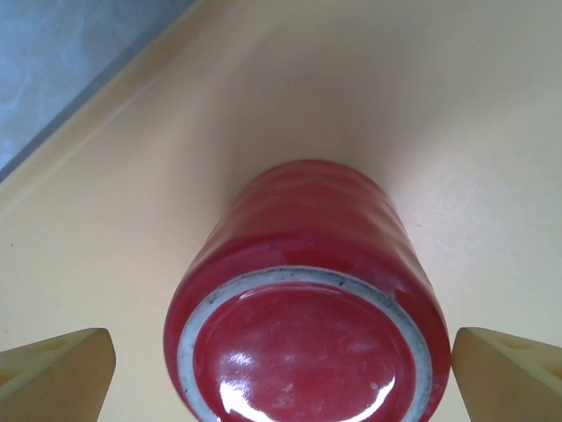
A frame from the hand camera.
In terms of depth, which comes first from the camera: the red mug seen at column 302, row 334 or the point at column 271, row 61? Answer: Should be the red mug seen at column 302, row 334.
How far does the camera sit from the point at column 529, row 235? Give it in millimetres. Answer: Estimated at 158 millimetres.
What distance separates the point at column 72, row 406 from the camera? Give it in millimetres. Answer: Close to 77 millimetres.
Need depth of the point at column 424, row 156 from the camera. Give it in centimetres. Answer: Its depth is about 15.2 centimetres.
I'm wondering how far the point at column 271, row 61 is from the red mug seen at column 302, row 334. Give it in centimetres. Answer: It's about 11.2 centimetres.
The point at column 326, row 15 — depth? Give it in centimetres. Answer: Looks like 13.8 centimetres.
